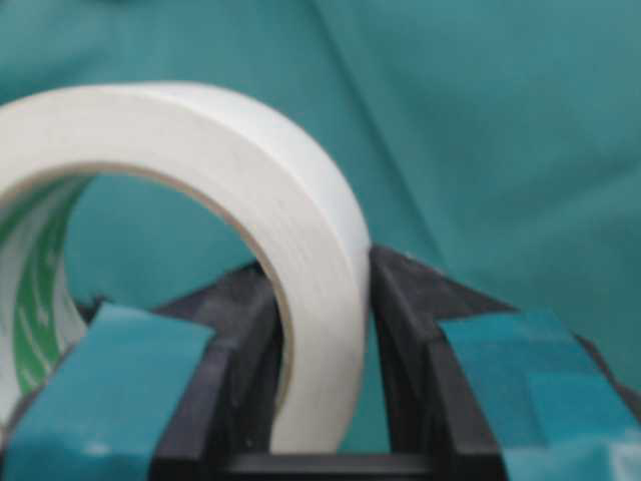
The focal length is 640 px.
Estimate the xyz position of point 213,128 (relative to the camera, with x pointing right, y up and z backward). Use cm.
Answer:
(-1.7, 1.9, -11.4)

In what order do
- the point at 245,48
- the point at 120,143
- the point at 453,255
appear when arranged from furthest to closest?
the point at 245,48 → the point at 453,255 → the point at 120,143

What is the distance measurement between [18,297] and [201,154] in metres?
0.077

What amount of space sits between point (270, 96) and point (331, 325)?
32.8 centimetres

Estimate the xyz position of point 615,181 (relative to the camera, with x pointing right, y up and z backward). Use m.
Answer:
(0.165, 0.029, -0.343)

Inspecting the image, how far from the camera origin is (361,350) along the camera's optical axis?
0.126 meters

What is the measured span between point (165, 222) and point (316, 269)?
32.6cm

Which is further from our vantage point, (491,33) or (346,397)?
(491,33)

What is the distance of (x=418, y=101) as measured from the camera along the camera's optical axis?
39.5 centimetres

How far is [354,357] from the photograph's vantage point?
127 millimetres

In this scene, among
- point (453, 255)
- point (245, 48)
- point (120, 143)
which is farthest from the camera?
point (245, 48)

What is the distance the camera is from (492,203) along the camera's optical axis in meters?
0.362

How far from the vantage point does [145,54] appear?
0.477m

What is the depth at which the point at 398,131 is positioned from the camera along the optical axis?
1.292 feet

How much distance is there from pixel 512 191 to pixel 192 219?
20.4cm

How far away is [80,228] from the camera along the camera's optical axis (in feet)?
1.489

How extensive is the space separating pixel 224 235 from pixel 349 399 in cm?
29.2

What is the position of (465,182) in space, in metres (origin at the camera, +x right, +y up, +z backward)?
(0.091, 0.031, -0.371)

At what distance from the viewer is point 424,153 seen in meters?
0.384

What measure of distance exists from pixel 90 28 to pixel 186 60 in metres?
0.097

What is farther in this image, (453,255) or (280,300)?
(453,255)

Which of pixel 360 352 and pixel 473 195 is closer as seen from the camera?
pixel 360 352

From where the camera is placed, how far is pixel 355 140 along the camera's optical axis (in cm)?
40.2
